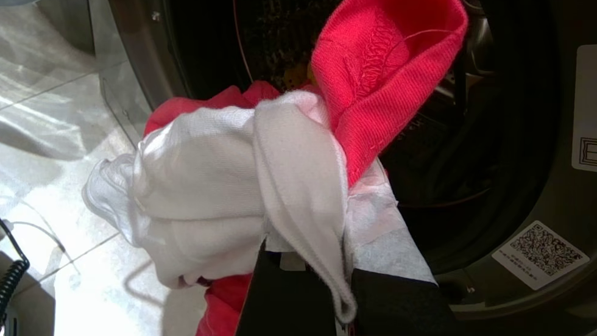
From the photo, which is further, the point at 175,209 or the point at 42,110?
the point at 42,110

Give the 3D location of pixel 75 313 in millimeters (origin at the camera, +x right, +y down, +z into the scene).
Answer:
(-434, 284, 758)

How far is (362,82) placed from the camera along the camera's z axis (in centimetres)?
8.7

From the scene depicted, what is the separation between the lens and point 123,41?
1.744 feet

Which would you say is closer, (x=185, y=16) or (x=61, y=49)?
(x=185, y=16)

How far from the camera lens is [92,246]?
31.36 inches

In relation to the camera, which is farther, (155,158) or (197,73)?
(197,73)

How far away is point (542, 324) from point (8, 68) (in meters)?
1.01

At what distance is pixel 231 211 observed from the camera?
5.54 inches

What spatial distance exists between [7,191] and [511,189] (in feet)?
2.85

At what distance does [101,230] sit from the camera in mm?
808

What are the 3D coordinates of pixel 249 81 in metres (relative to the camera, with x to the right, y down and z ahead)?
(-0.077, -0.135, 0.614)

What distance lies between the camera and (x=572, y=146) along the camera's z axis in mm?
238

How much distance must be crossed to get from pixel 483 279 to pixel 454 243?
5.3 centimetres

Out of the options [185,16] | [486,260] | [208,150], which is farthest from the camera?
[185,16]

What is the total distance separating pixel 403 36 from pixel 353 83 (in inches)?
0.62

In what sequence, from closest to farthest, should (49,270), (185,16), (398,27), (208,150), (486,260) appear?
(398,27) → (208,150) → (486,260) → (185,16) → (49,270)

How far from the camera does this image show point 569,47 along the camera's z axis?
20.8cm

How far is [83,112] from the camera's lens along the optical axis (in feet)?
2.79

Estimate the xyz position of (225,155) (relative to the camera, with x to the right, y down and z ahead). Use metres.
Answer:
(-0.024, -0.004, 0.129)

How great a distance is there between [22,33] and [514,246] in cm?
100.5

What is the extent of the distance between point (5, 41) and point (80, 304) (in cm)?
58.0

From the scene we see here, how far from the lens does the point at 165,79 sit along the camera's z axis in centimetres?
57.7
